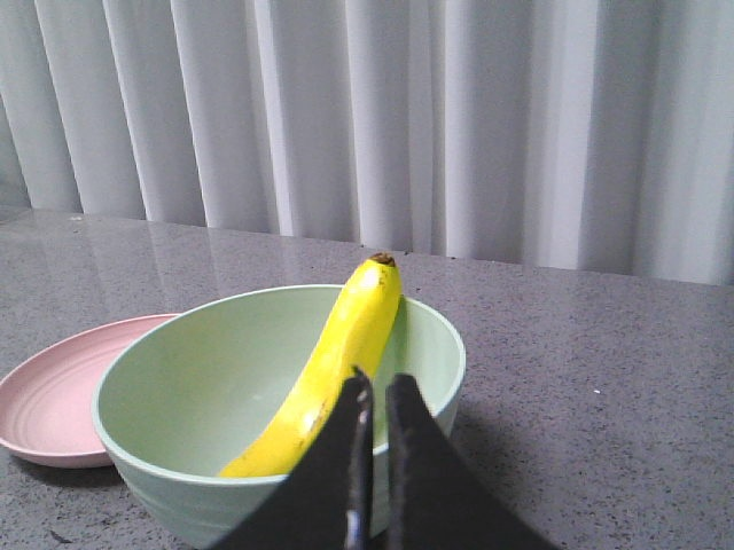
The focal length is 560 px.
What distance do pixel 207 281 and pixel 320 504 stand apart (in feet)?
2.127

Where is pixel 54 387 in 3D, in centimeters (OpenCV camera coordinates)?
(-26.0, 10.3, 46.5)

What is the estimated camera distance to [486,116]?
2.135 feet

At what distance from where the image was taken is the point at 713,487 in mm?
333

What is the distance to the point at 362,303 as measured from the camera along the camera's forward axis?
0.355 metres

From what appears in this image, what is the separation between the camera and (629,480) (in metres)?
0.342

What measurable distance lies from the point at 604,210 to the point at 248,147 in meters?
0.493

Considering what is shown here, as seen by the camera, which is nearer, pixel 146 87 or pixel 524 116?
pixel 524 116

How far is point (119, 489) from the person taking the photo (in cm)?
35.9

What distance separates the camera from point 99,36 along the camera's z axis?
2.823ft

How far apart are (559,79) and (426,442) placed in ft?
1.966

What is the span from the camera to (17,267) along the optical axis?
776mm

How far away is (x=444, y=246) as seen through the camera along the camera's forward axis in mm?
744

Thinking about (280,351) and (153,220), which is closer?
(280,351)

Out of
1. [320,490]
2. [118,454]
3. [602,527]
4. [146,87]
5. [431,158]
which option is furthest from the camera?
[146,87]

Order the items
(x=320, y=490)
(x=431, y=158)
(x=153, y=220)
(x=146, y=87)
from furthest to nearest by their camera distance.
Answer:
(x=153, y=220) > (x=146, y=87) > (x=431, y=158) > (x=320, y=490)

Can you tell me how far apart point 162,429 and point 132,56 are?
0.686 metres

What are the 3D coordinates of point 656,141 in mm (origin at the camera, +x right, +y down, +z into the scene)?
(301, -128, 598)

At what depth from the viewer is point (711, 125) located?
56.3 cm

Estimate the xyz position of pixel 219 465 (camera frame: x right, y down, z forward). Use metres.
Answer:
(-0.092, 0.123, 0.344)

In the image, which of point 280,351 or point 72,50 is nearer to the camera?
point 280,351

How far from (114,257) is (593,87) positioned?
25.64 inches

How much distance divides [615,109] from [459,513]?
0.609 meters
